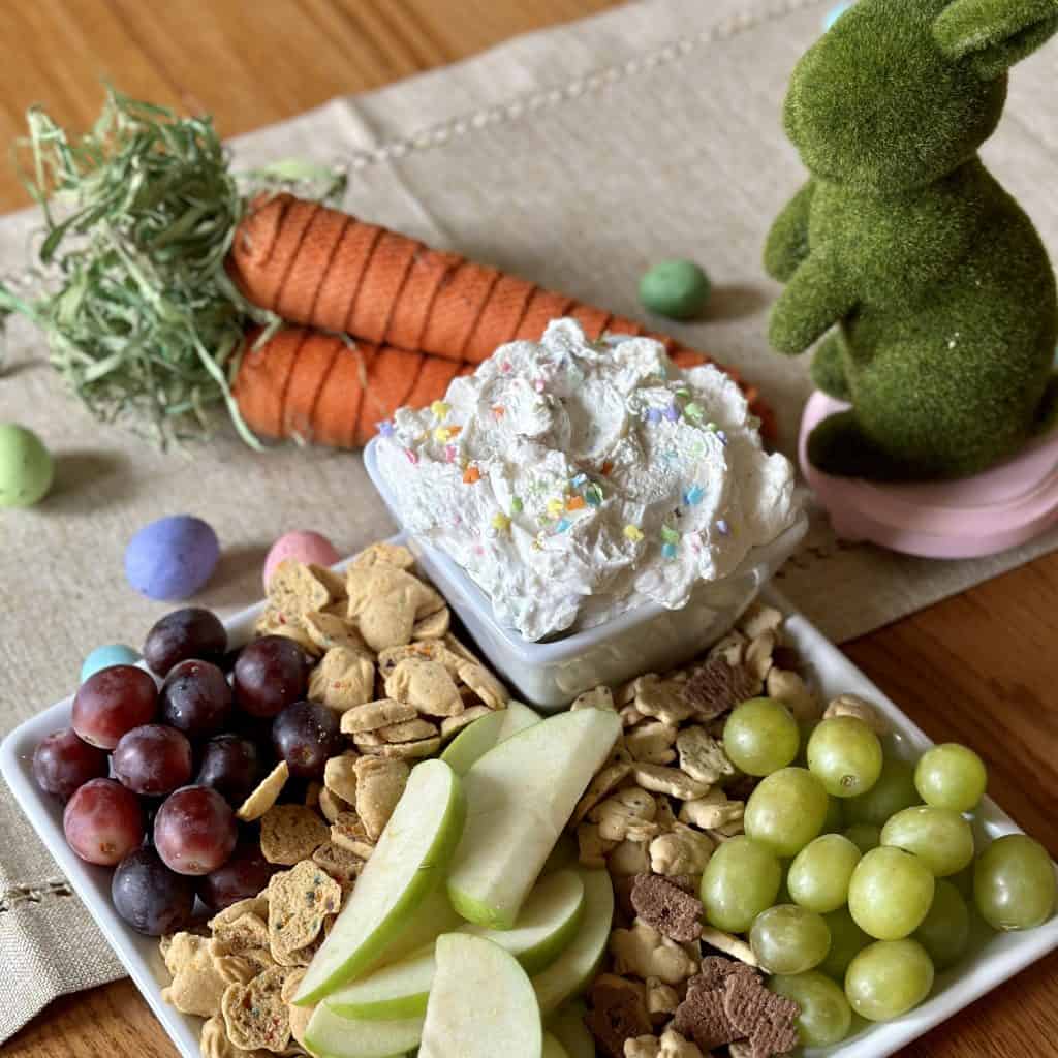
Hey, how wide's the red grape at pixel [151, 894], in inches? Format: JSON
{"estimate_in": 0.9}
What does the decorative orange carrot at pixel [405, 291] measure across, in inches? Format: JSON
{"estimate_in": 2.1}
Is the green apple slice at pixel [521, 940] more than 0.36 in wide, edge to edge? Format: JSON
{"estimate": true}
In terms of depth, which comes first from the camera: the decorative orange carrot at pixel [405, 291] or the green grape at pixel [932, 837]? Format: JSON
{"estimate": "green grape"}
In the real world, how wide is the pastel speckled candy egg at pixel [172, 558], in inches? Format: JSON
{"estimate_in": 1.0}
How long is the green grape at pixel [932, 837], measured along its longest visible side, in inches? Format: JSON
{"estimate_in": 0.9}
